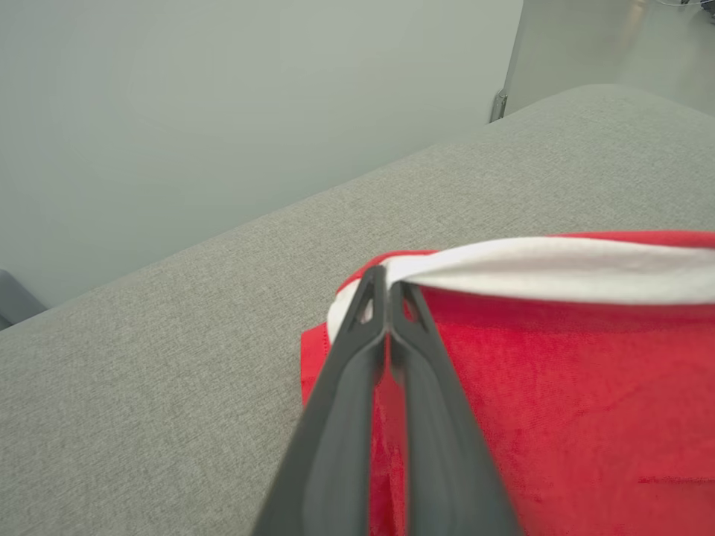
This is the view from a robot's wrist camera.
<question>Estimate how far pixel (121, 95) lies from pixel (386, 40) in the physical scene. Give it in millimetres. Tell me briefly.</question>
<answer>Roughly 358 mm.</answer>
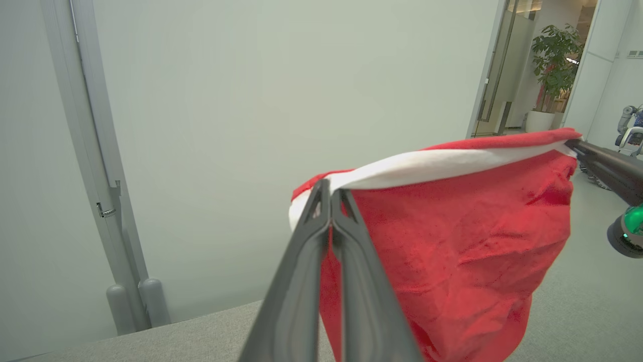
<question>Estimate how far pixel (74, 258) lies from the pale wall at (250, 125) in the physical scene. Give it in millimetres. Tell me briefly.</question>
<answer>Roughly 429 mm.</answer>
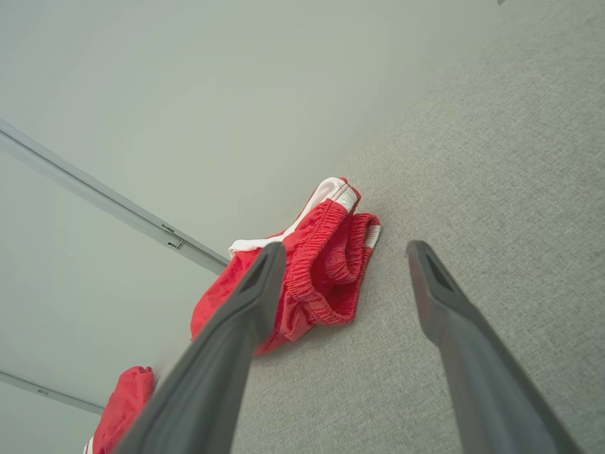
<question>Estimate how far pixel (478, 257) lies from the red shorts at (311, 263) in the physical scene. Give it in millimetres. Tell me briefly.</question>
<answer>Roughly 106 mm.</answer>
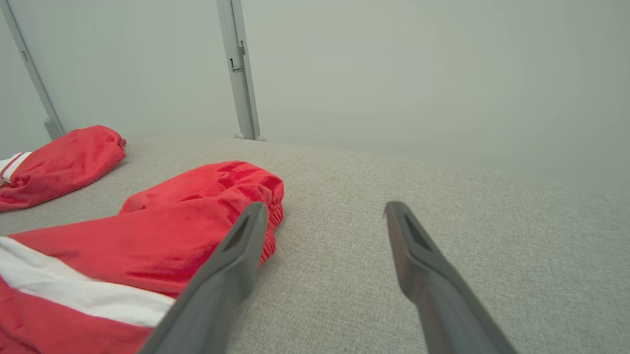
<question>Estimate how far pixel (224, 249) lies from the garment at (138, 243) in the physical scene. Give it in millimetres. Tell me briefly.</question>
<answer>Roughly 143 mm.</answer>
